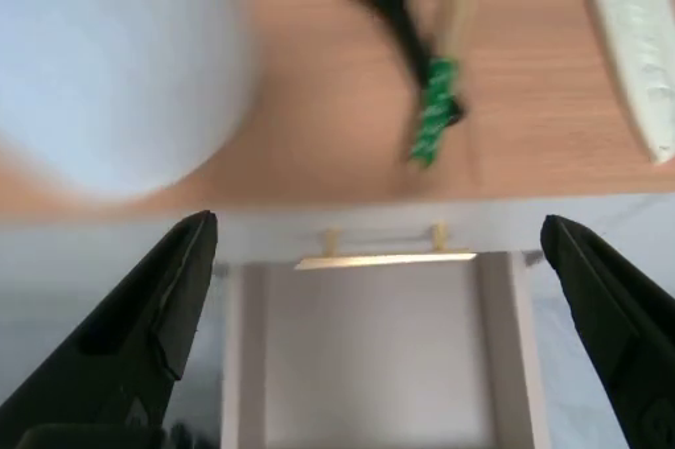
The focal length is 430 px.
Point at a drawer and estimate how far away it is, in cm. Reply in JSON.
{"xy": [383, 369], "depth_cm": 62.3}
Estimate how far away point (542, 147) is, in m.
0.26
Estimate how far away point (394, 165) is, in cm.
26.2
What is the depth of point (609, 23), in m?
0.27
